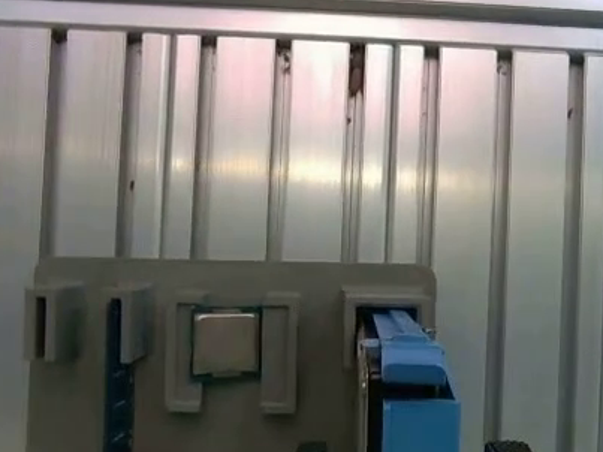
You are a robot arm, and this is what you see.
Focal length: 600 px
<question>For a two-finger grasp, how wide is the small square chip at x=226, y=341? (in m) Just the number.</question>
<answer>0.033</answer>
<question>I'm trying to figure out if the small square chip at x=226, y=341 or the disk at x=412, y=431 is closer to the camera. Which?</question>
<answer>disk</answer>
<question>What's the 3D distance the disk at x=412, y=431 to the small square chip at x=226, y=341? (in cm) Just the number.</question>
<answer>16.3</answer>
